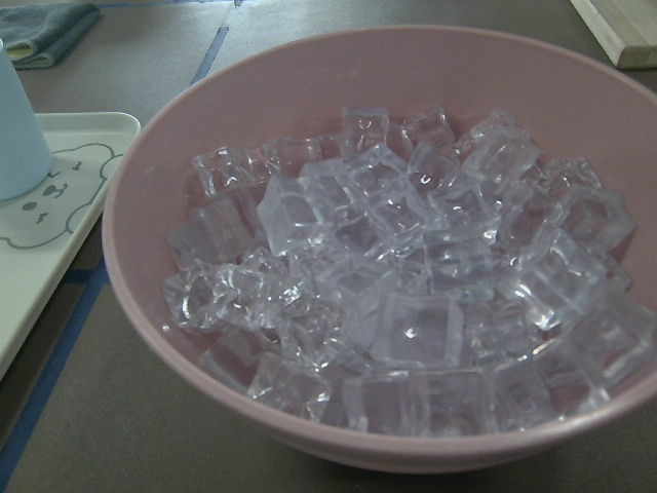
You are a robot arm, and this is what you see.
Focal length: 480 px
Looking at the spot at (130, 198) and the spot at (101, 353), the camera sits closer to the spot at (130, 198).
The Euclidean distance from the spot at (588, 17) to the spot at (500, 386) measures 413 millimeters.
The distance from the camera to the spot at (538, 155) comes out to 210 millimeters.
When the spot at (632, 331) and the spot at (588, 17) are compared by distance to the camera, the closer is the spot at (632, 331).
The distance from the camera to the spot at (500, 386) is 138 millimeters.
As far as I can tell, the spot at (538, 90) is 211 millimeters from the camera.
